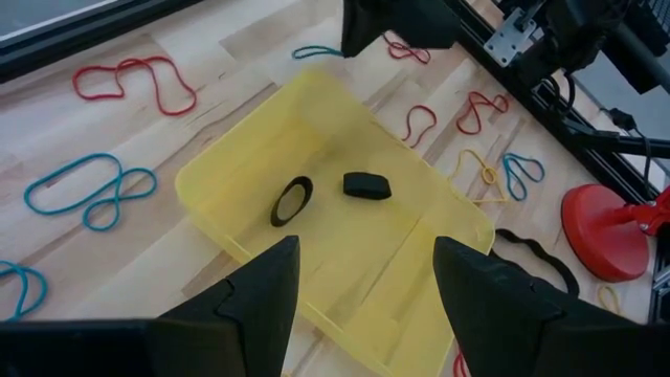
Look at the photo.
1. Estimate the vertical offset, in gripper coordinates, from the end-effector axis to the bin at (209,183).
0.046 meters down
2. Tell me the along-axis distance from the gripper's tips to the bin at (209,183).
about 0.203 meters
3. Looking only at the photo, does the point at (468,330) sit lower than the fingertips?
yes
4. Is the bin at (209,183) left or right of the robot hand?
left
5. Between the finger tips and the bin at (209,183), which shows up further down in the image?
the finger tips
